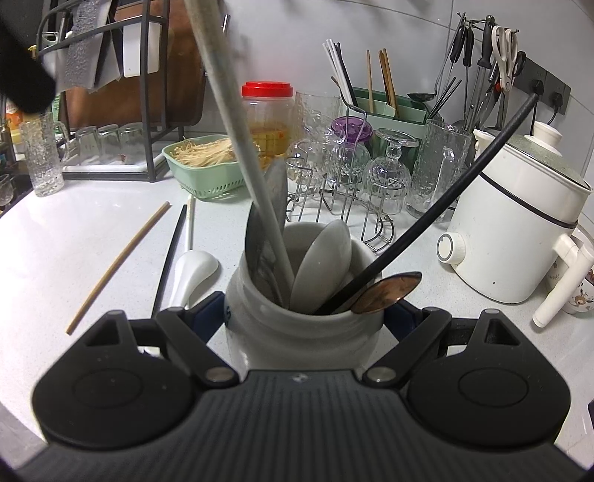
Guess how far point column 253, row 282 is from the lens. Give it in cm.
It's 10.9cm away.
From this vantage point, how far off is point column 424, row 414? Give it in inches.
Around 1.7in.
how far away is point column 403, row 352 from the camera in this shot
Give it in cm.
The camera is 6.6cm from point column 403, row 352.
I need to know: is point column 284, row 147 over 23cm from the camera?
Yes.
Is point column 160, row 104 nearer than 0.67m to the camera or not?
Yes.
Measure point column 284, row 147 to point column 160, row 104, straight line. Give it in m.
They're about 0.248m apart.
